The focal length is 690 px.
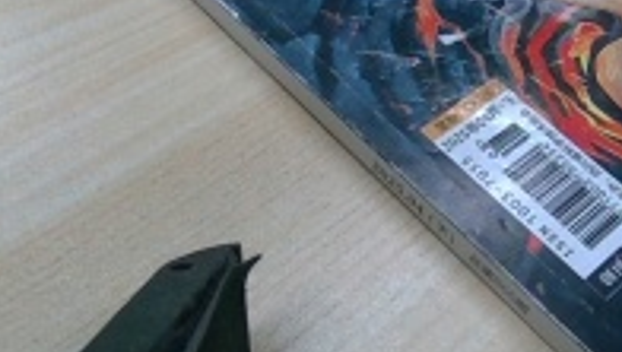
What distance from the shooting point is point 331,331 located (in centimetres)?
11.1

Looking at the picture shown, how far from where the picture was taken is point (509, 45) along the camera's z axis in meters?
0.14

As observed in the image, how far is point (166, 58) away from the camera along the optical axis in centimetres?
14.7

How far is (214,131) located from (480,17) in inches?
2.27

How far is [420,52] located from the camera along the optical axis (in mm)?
134

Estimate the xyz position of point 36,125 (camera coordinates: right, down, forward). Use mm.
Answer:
(-50, -9, 138)

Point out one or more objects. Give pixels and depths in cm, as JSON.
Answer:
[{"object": "barcode label", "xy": [553, 182], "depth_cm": 11.6}]

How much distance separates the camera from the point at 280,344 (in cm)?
11.1

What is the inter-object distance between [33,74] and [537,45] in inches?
3.90

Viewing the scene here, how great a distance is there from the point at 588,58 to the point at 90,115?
9.7cm

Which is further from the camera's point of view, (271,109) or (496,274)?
(271,109)

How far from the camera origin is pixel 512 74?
130mm

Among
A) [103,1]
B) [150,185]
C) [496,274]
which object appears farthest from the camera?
[103,1]

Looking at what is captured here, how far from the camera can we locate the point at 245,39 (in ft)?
0.47

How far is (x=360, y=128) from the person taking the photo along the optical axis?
0.408ft

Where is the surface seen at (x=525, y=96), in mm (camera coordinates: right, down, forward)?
(40, -15, 127)

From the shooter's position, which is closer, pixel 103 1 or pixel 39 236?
pixel 39 236

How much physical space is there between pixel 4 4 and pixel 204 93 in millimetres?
49
